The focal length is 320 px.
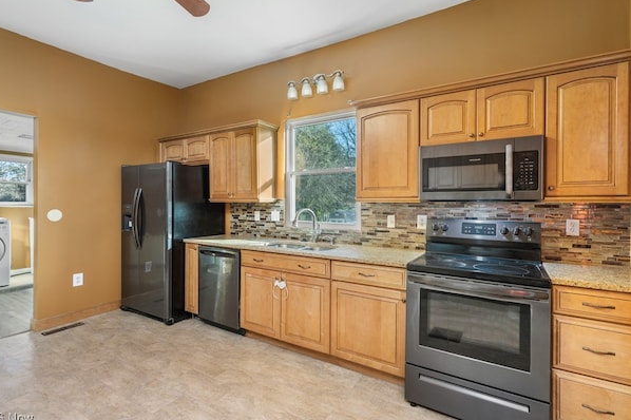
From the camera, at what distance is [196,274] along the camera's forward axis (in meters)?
3.43

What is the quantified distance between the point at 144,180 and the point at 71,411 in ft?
7.27

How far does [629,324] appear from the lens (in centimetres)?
163

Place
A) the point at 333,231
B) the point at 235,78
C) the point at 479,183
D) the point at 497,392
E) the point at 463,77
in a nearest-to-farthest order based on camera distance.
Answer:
the point at 497,392 → the point at 479,183 → the point at 463,77 → the point at 333,231 → the point at 235,78

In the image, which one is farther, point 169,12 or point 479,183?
point 169,12

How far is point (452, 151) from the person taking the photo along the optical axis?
7.46 feet

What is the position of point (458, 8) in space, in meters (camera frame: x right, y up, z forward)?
(1.16, 1.63, 2.62)

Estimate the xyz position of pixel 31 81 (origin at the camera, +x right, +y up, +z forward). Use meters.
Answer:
(-2.76, 1.24, 3.10)

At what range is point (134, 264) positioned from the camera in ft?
12.1

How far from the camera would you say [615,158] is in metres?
1.85

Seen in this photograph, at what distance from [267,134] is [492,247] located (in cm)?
238

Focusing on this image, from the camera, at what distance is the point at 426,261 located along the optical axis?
7.32ft

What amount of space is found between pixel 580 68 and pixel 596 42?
545 mm

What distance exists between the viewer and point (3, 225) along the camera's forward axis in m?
4.93

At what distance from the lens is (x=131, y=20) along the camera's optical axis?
2.79 metres

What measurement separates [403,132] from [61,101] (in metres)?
3.46

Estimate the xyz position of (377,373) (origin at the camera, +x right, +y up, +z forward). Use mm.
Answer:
(458, -1211, 2431)

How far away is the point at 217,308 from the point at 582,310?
9.39 ft

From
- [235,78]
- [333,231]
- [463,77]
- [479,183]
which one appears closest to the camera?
[479,183]

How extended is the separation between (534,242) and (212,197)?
3060 mm

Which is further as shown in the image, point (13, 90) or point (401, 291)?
point (13, 90)

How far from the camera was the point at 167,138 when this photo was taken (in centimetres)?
401

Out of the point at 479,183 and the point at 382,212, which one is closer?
the point at 479,183
